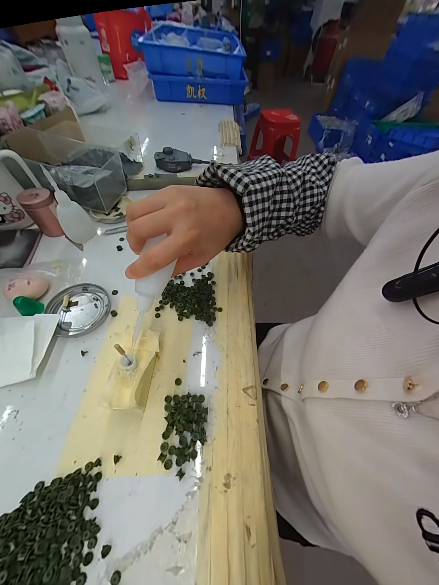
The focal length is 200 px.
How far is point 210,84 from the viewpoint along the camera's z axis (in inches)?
29.84

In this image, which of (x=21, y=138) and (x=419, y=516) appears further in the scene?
(x=21, y=138)

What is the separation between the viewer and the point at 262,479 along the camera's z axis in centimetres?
19.7

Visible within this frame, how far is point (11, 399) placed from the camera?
219mm

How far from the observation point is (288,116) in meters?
1.703

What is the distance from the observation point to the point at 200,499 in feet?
0.609

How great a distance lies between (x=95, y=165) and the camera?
397 millimetres

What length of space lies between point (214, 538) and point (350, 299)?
9.91 inches

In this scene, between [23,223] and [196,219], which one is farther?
[23,223]

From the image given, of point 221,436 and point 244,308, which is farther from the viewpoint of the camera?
point 244,308

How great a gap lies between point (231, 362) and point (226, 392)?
1.38 inches

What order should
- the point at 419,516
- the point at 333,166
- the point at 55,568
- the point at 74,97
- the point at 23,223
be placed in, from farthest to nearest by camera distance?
the point at 74,97 > the point at 23,223 > the point at 333,166 > the point at 55,568 > the point at 419,516

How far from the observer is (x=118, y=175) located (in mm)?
407

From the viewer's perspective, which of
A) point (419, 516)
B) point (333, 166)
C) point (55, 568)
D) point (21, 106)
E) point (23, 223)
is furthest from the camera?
point (21, 106)

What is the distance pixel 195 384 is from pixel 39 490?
0.158 m

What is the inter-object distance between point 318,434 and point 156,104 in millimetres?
1149

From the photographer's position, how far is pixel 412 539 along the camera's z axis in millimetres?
116

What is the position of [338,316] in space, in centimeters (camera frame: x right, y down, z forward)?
(12.9, 2.6, 22.1)

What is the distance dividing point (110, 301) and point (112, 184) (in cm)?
25.4

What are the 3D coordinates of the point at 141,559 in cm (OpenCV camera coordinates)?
(-6.3, 21.5, 16.4)

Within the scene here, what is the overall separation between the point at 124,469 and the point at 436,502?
0.759 feet

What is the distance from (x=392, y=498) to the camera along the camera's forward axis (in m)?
0.127

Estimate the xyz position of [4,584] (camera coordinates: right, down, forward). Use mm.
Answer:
(-158, 215, 149)
